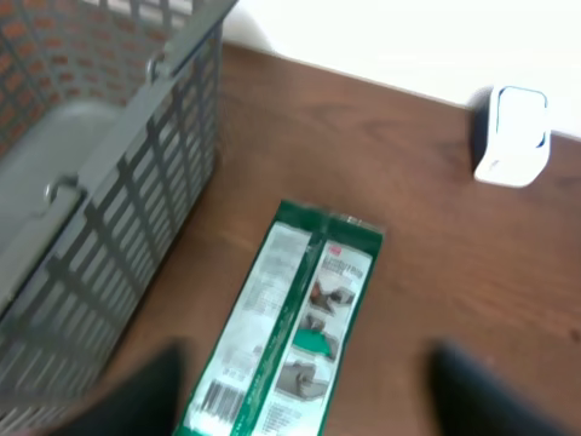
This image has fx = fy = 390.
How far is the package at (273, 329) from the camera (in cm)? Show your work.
Real size ≈ 13.0 cm
Edges: (231, 312), (340, 358)
Size in the image = sqrt((340 - 231)^2 + (358 - 312)^2) = 118 px
Depth = focal length * real size / size in the image = 390 * 13.0 / 118 = 43.0 cm
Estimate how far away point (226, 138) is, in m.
0.565
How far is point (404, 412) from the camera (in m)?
0.418
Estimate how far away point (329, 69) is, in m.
0.659
